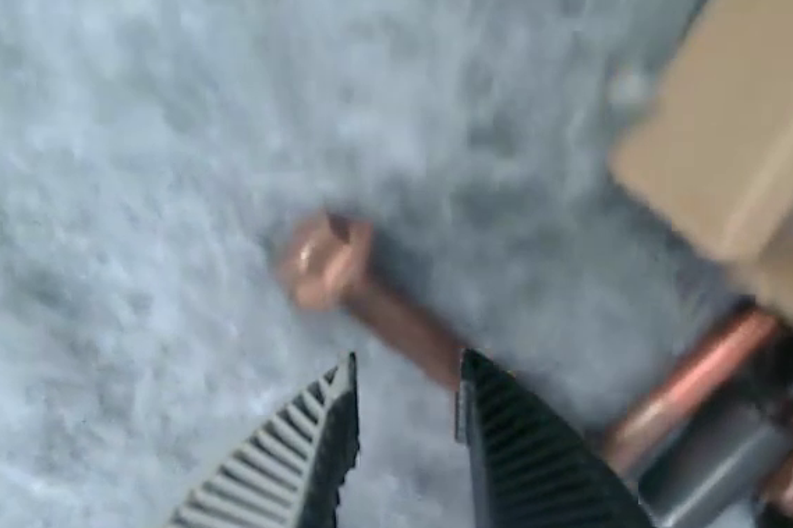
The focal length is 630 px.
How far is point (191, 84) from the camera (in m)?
0.107
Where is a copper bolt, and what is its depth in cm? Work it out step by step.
Location: (358, 294)
Edge pixels: (290, 240), (459, 336)
Span in pixels = √((459 - 290)² + (336 - 240)²) = 194 px
Actual span ≈ 3.8 cm
Depth = focal length × actual span / span in pixels = 630 × 3.8 / 194 = 12.3 cm
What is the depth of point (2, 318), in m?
0.130
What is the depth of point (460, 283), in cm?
12.2
